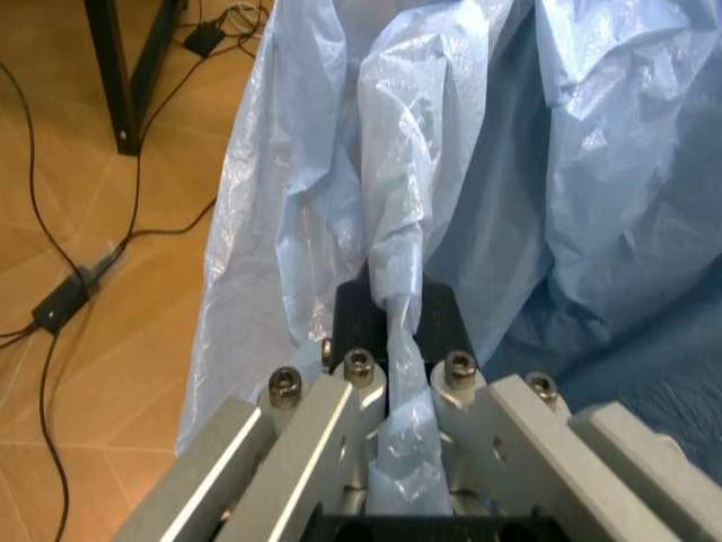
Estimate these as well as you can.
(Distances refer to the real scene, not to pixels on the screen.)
[INFO] Distance (the spot at column 51, row 106, the spot at column 129, row 394): 30.9 in.
[INFO] the spot at column 129, row 394 or the spot at column 121, row 59 in front: The spot at column 129, row 394.
[INFO] camera range to the spot at column 223, row 132: 48.6 in.
